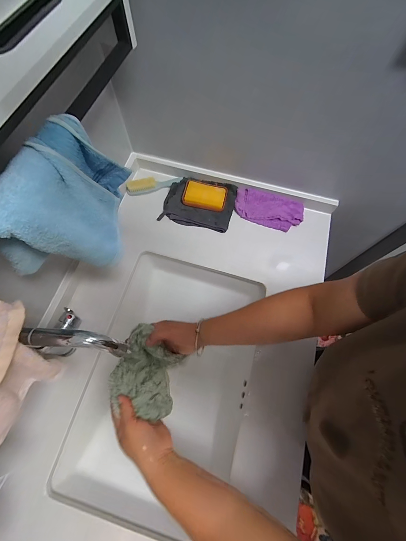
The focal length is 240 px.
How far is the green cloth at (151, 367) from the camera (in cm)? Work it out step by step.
Edges: (139, 323), (116, 413)
True size ≈ 17.3 cm
Apparent size = √((139 − 116)² + (413 − 323)²) = 93 px
Distance = focal length × true size ÷ apparent size = 240 × 17.3 ÷ 93 = 44.6 cm
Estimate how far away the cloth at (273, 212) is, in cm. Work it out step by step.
Edges: (235, 199), (303, 218)
True size ≈ 19.4 cm
Apparent size = √((303 − 235)² + (218 − 199)²) = 71 px
Distance = focal length × true size ÷ apparent size = 240 × 19.4 ÷ 71 = 65.6 cm
